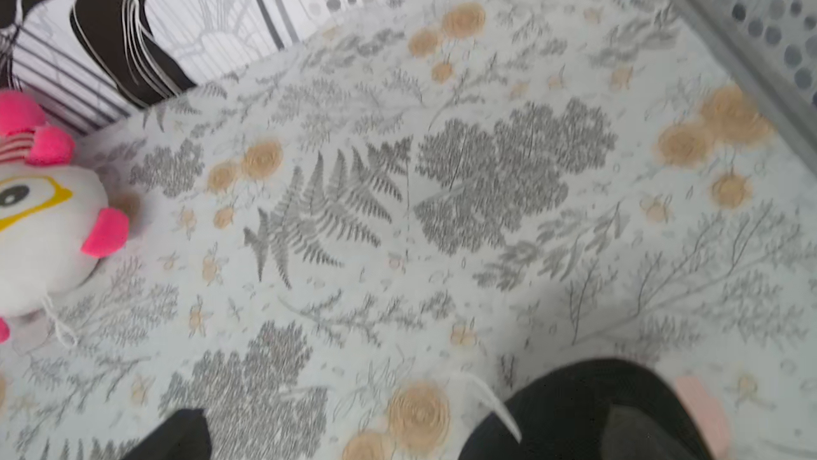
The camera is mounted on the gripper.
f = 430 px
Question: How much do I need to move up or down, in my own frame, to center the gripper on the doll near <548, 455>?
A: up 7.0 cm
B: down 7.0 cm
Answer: B: down 7.0 cm

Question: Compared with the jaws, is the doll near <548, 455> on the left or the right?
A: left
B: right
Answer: B: right

